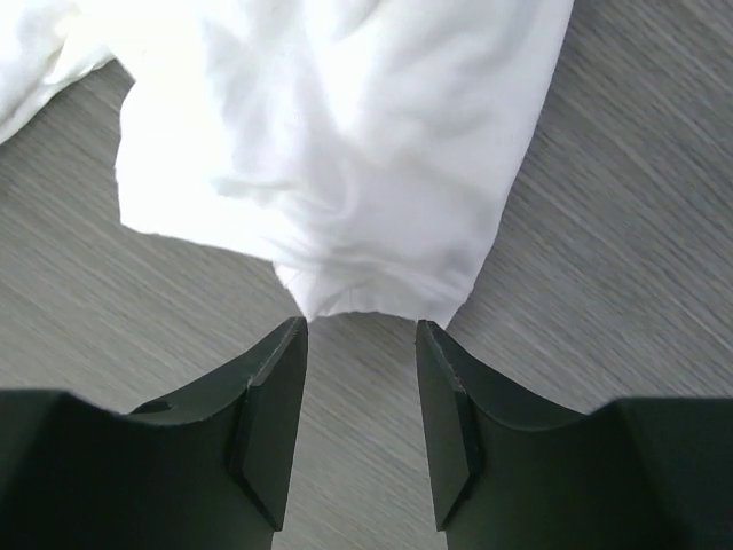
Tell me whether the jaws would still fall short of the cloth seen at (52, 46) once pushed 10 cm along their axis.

No

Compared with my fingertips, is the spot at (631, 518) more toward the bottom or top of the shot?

Bottom

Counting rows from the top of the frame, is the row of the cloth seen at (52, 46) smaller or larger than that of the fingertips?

Smaller

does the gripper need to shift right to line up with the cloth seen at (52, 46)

No

